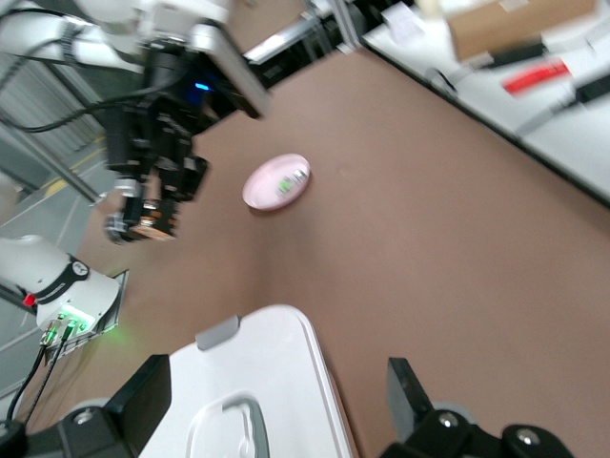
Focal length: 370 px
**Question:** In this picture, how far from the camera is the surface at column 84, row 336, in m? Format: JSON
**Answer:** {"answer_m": 0.89}

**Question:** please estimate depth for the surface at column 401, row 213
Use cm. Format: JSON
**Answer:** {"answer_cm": 69}

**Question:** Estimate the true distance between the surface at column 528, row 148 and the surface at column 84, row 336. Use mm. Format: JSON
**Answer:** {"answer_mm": 1051}

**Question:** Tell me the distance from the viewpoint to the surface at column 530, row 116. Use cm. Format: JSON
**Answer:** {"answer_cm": 71}

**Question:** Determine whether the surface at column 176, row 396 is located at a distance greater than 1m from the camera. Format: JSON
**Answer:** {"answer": false}

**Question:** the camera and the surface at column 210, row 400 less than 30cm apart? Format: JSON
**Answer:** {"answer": false}

